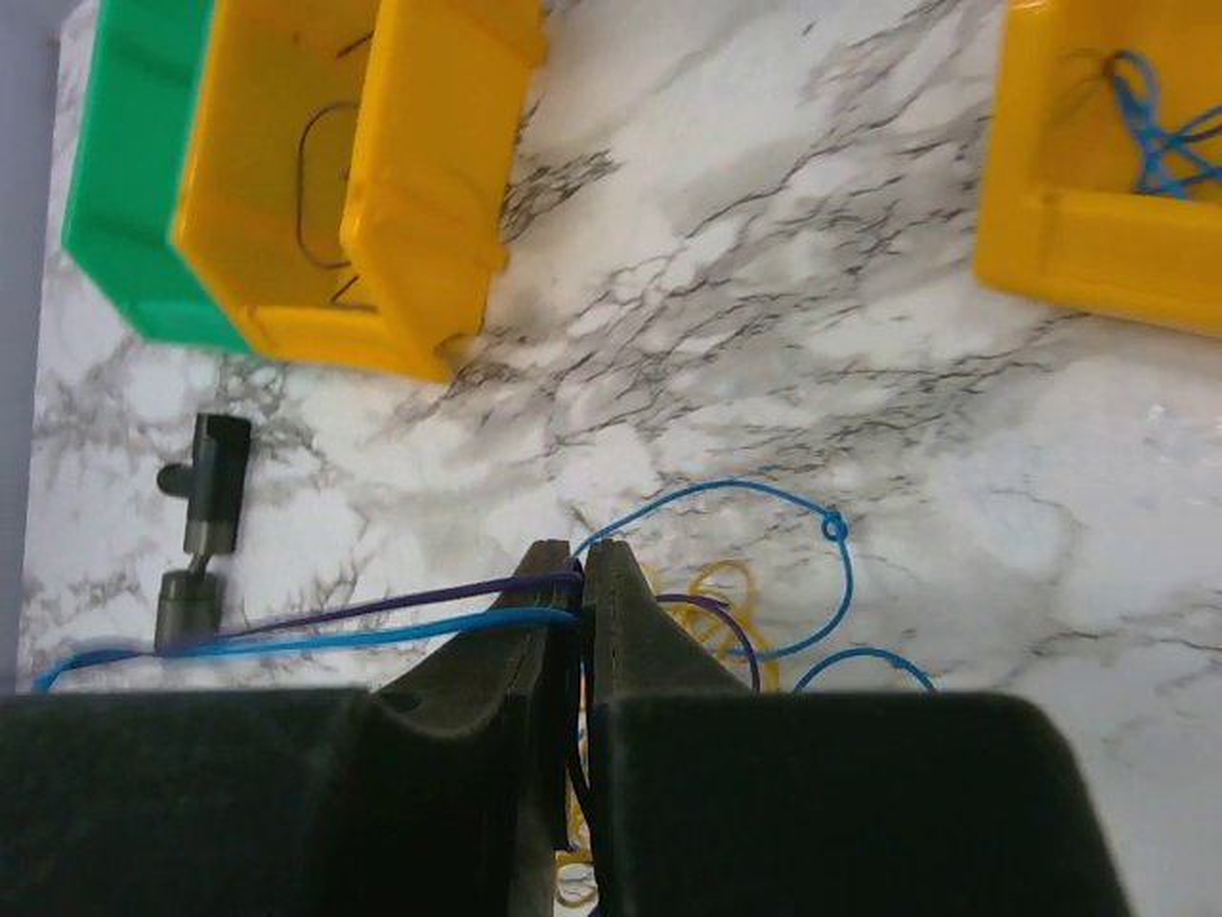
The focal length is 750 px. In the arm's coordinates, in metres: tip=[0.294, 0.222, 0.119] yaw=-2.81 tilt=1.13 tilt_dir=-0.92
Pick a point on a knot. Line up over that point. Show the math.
Knot: at (833, 526)
Going straight down, the gripper lands at: (785, 569)
Error right in the picture ≈ 0.016 m
Error up in the picture ≈ 0.013 m
Picture right, in the arm's axes = (cos(yaw), sin(yaw)) = (cos(-2.81), sin(-2.81)) = (-0.946, -0.326)
Picture up, in the arm's axes = (-sin(yaw), cos(yaw)) = (0.326, -0.946)
Move = error right * picture right + error up * picture up = 0.016 * (-0.946, -0.326) + 0.013 * (0.326, -0.946) = (-0.011, -0.018) m
Goal = tip + move = (0.294, 0.222) + (-0.011, -0.018) = (0.283, 0.204) m
Distance to move = sqrt((-0.011)^2 + (-0.018)^2) = 0.021 m
Lined up to begin with (within 0.02 m)? 0.021 >= 0.02, so no
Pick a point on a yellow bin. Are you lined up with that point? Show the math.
Yellow bin: at (363, 209)
Going straight down, the gripper lands at: (785, 569)
Error right in the picture ≈ -0.110 m
Error up in the picture ≈ 0.120 m
Picture right, in the arm's axes = (cos(yaw), sin(yaw)) = (cos(-2.81), sin(-2.81)) = (-0.946, -0.326)
Picture up, in the arm's axes = (-sin(yaw), cos(yaw)) = (0.326, -0.946)
Move = error right * picture right + error up * picture up = -0.110 * (-0.946, -0.326) + 0.120 * (0.326, -0.946) = (0.143, -0.078) m
Goal = tip + move = (0.294, 0.222) + (0.143, -0.078) = (0.437, 0.144) m
Distance to move = sqrt(0.143^2 + (-0.078)^2) = 0.163 m
Lined up (within 0.02 m)? 0.163 >= 0.02, so no
